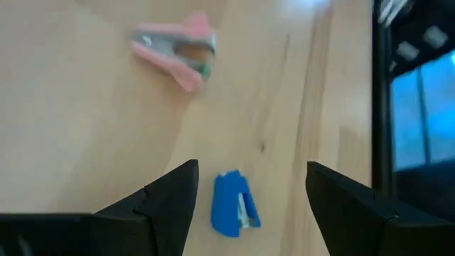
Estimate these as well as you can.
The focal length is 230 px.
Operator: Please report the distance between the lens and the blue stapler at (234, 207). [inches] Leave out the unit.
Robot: 5.8
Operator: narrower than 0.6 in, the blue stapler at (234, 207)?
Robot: No.
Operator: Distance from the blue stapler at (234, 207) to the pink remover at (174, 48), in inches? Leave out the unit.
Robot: 4.6
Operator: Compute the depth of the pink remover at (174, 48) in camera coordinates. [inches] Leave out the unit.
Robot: 6.5
